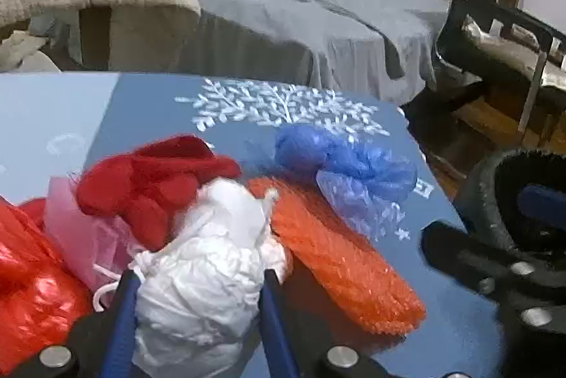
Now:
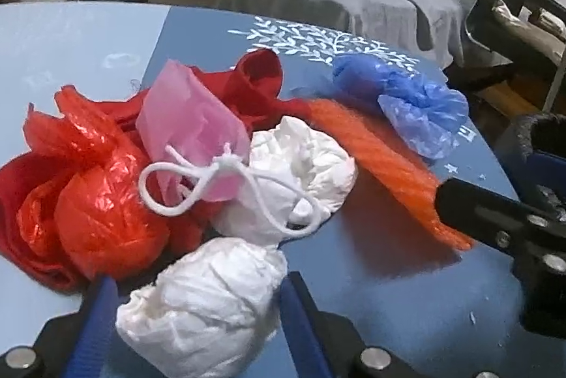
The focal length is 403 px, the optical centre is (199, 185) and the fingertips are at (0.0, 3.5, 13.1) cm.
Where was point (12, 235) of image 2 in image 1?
out of view
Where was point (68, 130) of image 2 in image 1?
out of view
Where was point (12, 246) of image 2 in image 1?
out of view
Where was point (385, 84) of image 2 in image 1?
[324, 159]
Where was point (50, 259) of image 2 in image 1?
out of view
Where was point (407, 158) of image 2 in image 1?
[346, 240]
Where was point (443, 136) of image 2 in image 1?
[385, 211]
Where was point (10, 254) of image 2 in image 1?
out of view
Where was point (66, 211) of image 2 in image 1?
out of view
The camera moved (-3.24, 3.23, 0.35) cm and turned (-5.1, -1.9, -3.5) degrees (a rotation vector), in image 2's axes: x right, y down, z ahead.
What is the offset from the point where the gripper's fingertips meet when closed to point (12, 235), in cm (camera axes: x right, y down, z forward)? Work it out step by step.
Same point in image 1: out of view, so can't triangulate
Depth ≈ 16.0 cm
Right of the camera ≈ -8.1 cm
Down from the camera ≈ 2.1 cm
From the fingertips = (right, down, depth) - fingertips = (-8.1, 2.1, 16.0) - (0.0, 3.5, 13.1) = (-8.1, -1.4, 2.9) cm
Would closing now pinch that exact spot? no
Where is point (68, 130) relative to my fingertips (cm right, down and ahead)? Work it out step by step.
Same point in image 1: out of view, so can't triangulate
Depth ≈ 15.7 cm
Right of the camera ≈ -5.3 cm
Down from the camera ≈ -2.3 cm
From the fingertips = (right, down, depth) - fingertips = (-5.3, -2.3, 15.7) - (0.0, 3.5, 13.1) = (-5.3, -5.8, 2.6) cm
Would closing now pinch that exact spot? no
